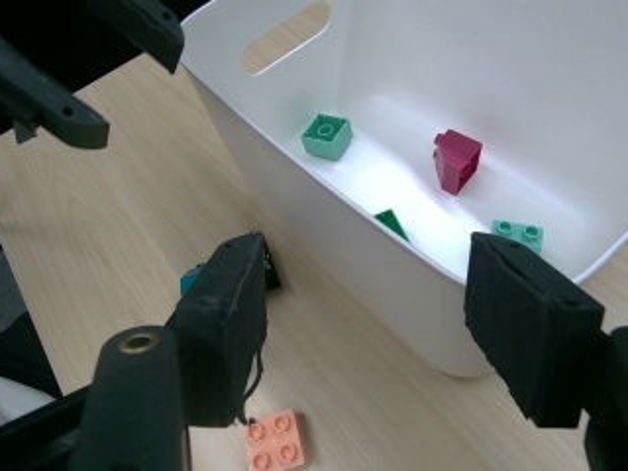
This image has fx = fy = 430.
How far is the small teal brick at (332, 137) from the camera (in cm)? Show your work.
Actual size ≈ 3.9 cm
Edge pixels: (305, 132), (349, 141)
Size in pixels = √((349 - 305)² + (141 - 132)²) = 45 px
Distance from the camera = focal length × actual size / size in pixels = 430 × 3.9 / 45 = 37.3 cm
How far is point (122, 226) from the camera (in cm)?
37.1
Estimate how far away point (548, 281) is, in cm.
7.6
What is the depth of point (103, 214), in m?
0.381
